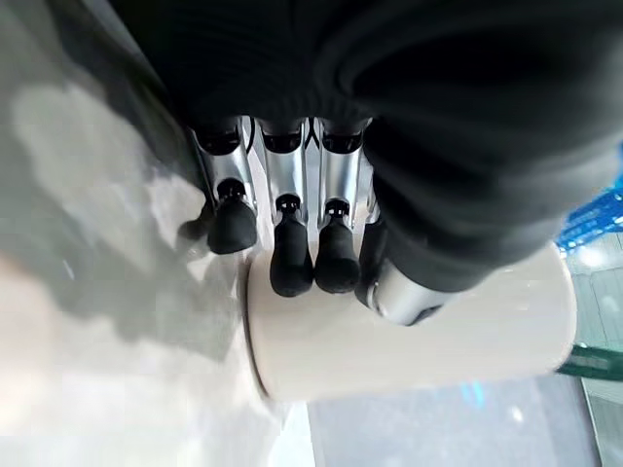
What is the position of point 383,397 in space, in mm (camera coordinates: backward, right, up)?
(-409, 87, -195)

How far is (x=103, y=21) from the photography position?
71 millimetres

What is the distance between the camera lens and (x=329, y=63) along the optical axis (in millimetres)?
64

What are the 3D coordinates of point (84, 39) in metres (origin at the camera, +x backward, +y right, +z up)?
(-0.064, -0.050, 0.046)

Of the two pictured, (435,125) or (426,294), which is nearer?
(435,125)

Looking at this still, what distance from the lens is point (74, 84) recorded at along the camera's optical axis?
0.198 ft

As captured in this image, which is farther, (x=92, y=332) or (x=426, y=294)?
(x=426, y=294)

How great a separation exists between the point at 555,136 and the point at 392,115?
0.028 m

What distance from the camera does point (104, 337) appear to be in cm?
6.2

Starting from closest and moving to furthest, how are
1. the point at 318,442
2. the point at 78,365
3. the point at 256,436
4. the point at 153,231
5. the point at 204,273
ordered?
the point at 78,365 < the point at 153,231 < the point at 204,273 < the point at 256,436 < the point at 318,442

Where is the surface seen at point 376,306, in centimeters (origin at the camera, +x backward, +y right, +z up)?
(-12.3, 2.3, -2.2)

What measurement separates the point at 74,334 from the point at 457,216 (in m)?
0.076

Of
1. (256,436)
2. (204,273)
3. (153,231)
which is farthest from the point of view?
(256,436)

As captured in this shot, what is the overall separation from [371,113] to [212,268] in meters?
0.088

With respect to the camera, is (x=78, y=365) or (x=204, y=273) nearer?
(x=78, y=365)

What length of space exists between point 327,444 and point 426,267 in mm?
403

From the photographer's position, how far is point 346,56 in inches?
2.36

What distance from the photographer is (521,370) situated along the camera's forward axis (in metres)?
0.163

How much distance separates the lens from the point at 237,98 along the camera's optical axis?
8.2 centimetres

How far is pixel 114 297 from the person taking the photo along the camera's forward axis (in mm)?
66

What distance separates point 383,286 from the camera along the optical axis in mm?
107

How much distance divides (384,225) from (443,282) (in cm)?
3.5
